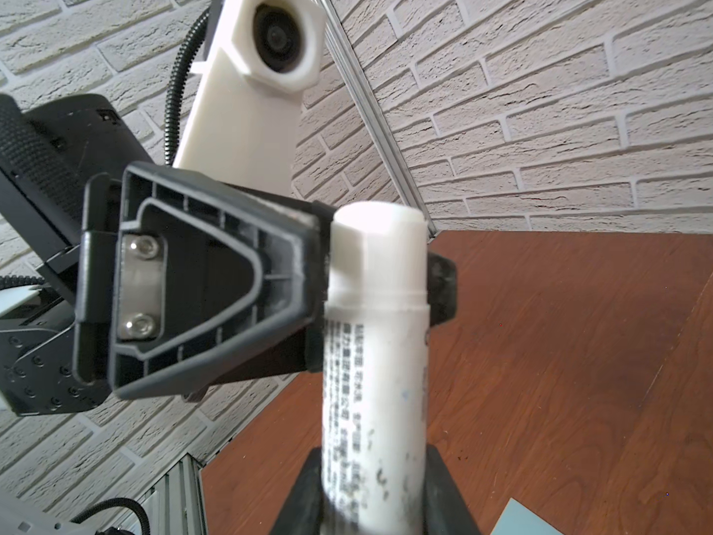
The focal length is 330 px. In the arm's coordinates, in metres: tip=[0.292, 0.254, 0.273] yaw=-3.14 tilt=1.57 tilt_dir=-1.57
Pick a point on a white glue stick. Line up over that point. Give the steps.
White glue stick: pixel (376, 307)
Where the gripper would land: (366, 465)
Offset right in the image ~ 0.027 m
Offset up in the image ~ -0.003 m
Image right, in the arm's axes = (cos(yaw), sin(yaw)) = (cos(-3.14), sin(-3.14)) = (-1.000, -0.002)
Image up, in the arm's axes = (-sin(yaw), cos(yaw)) = (0.002, -1.000)
Move = offset right * image right + offset up * image up = 0.027 * (-1.000, -0.002) + (-0.003) * (0.002, -1.000) = (-0.027, 0.003) m
Target = tip + move = (0.292, 0.254) + (-0.027, 0.003) = (0.265, 0.257) m
Length of the move = sqrt((-0.027)**2 + 0.003**2) = 0.027 m
Lined up already (within 0.02 m)? 0.027 >= 0.02, so no
